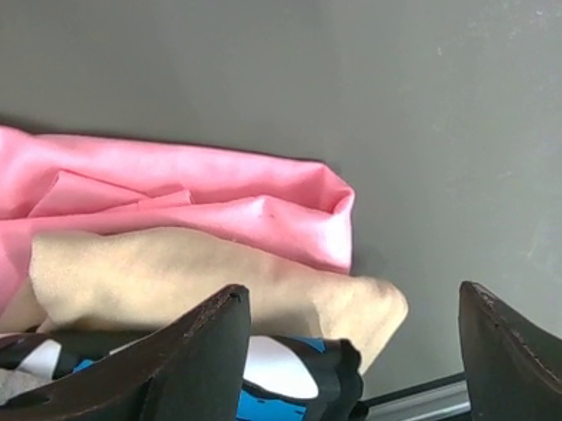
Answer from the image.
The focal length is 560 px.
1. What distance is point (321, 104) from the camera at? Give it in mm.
251 millimeters.
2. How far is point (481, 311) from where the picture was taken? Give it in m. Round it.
0.12 meters or so.
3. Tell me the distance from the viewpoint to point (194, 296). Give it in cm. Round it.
Approximately 24 centimeters.
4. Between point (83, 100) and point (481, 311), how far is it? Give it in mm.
It comes to 187 millimeters.
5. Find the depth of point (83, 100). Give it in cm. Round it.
Point (83, 100) sits about 24 centimeters away.
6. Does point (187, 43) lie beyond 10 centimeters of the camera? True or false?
True.
